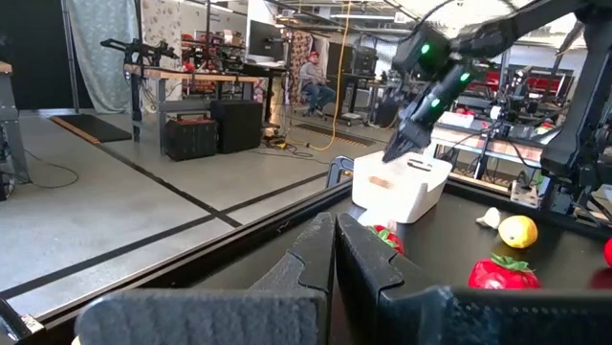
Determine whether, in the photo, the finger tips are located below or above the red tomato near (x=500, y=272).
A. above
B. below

A. above

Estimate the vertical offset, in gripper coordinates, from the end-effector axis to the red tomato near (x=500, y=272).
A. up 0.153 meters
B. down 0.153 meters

B. down 0.153 meters

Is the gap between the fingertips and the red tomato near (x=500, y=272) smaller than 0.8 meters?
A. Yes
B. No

A. Yes

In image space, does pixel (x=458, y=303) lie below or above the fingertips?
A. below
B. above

A. below

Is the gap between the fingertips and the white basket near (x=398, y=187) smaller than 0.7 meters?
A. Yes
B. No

A. Yes

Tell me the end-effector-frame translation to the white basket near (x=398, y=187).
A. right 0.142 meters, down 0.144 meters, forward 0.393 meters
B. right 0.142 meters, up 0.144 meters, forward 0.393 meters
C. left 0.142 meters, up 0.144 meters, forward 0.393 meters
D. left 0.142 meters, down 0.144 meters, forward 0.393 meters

A. right 0.142 meters, down 0.144 meters, forward 0.393 meters

